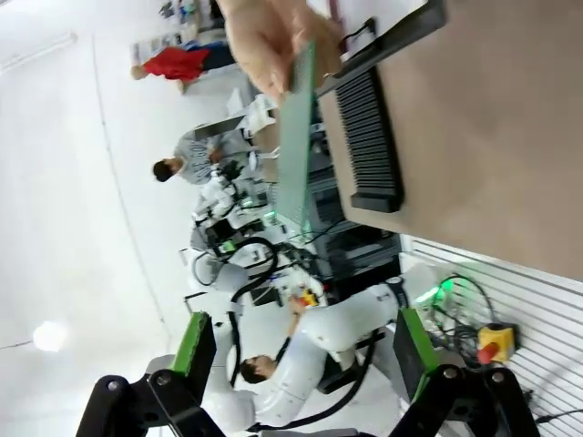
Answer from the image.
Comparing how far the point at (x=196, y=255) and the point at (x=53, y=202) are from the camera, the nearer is the point at (x=196, y=255).
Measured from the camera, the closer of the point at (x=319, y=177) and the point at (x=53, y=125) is the point at (x=319, y=177).
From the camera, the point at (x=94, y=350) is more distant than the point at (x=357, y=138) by 11 ft.
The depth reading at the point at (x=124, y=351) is 14 ft.
